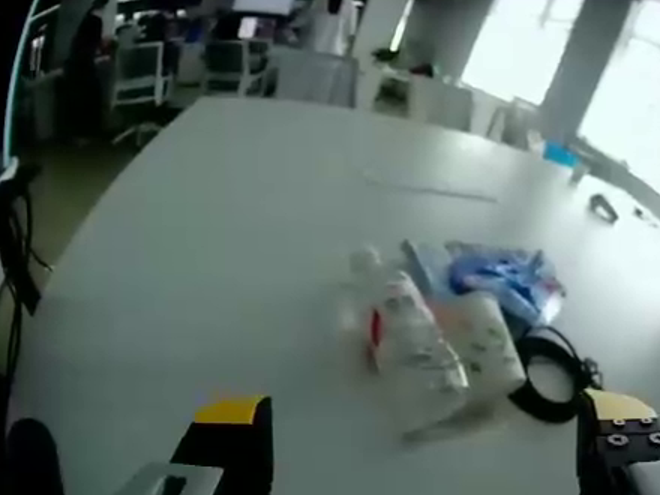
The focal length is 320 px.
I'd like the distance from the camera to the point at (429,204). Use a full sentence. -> From where the picture was taken, the point at (429,204) is about 51.9 cm away.
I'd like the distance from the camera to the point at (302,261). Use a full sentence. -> From where the picture was taken, the point at (302,261) is about 35.0 cm away.
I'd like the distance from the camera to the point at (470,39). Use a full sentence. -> From where the picture was taken, the point at (470,39) is about 350.6 cm away.
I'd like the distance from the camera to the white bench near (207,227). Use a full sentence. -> From where the picture was taken, the white bench near (207,227) is about 37.7 cm away.
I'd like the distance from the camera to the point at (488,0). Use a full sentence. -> From where the picture was taken, the point at (488,0) is about 308.3 cm away.
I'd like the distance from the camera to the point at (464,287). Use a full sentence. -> From where the picture was taken, the point at (464,287) is about 32.6 cm away.
